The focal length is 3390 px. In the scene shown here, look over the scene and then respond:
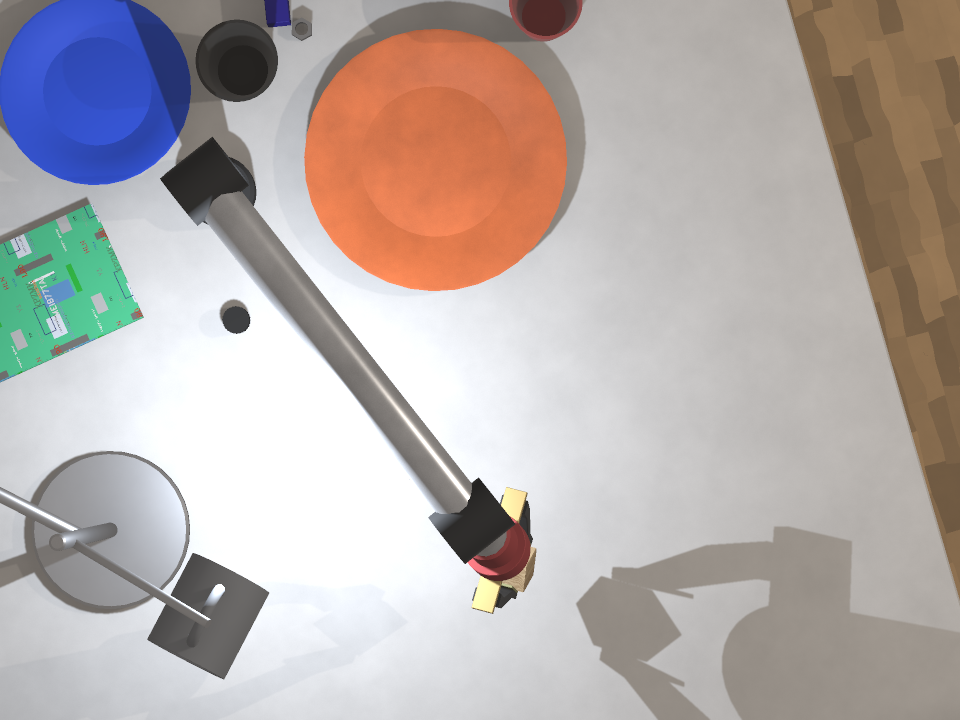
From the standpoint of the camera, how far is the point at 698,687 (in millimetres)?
3317

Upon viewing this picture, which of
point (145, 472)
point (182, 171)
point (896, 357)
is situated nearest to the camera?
point (182, 171)

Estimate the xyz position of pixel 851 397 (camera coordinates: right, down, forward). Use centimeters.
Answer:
(36.4, 3.7, 332.4)

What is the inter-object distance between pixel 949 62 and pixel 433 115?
2.971ft

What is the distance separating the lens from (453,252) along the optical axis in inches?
130.63

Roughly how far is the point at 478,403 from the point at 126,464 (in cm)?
34.8

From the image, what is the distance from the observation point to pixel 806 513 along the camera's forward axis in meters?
3.321

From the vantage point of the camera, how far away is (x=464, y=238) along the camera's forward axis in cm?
332.2

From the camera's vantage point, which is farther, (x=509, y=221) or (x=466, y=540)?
(x=509, y=221)

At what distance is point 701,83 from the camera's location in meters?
3.332

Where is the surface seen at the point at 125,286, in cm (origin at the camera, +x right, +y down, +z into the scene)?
(-34.6, -7.2, 331.8)

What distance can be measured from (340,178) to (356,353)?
1.400 ft

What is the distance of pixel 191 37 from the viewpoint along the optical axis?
333.3 cm

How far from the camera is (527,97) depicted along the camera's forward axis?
3.315 m

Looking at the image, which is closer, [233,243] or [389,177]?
[233,243]

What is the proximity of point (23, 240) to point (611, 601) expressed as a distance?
67.5 cm

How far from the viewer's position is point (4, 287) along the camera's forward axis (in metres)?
3.318
